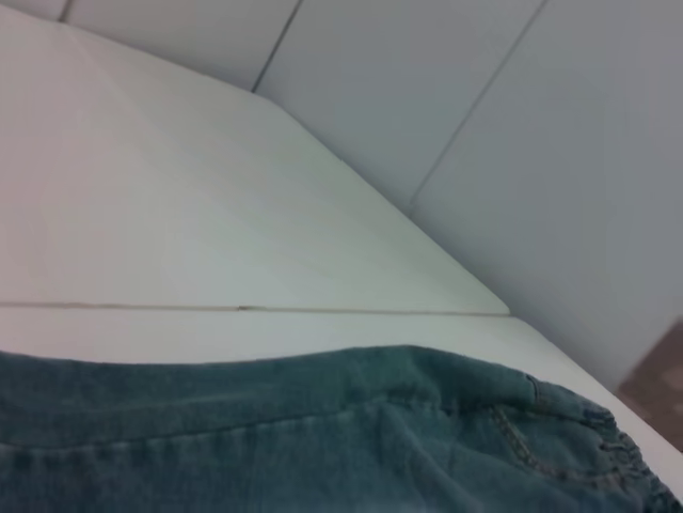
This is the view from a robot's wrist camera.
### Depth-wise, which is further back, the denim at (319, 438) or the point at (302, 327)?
That would be the point at (302, 327).

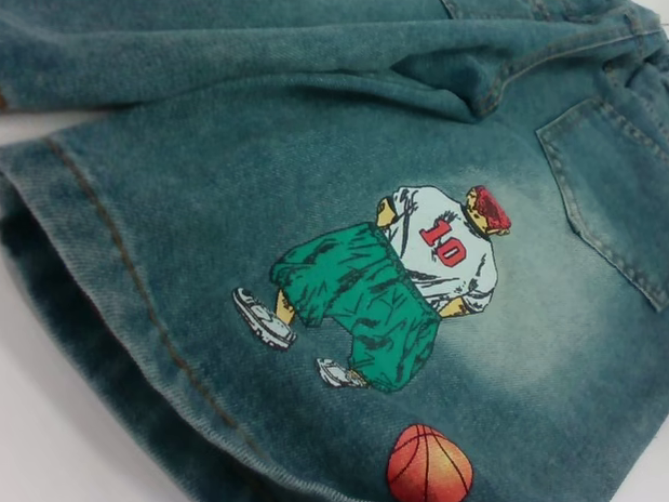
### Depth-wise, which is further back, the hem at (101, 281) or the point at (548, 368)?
That would be the point at (548, 368).

